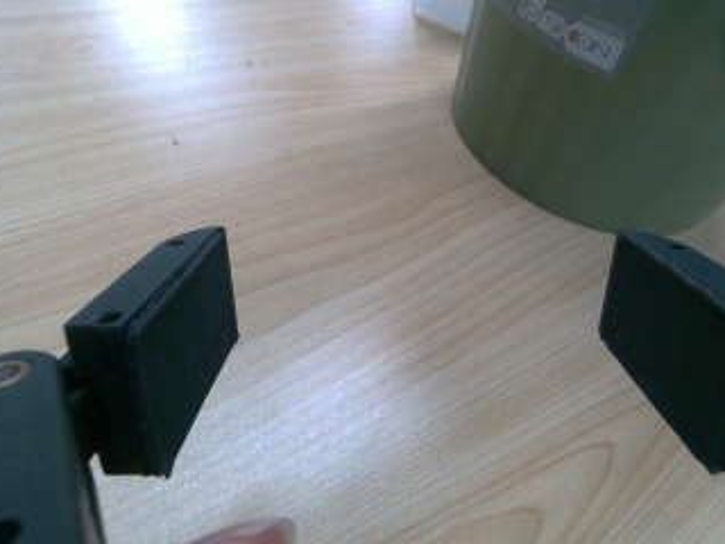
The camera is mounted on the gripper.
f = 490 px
### Give me the depth of the point at (118, 121). I need it in centimetres. Tell me briefly.
23.6 cm.

### Tell me the distance from the viewpoint to the point at (689, 270). I need it in centimetres. Tell me briefly.
Around 8.0 cm.

### From this vantage point, how far off is the point at (630, 157), in centimetres? Tell me briefly.
About 20.1 cm.

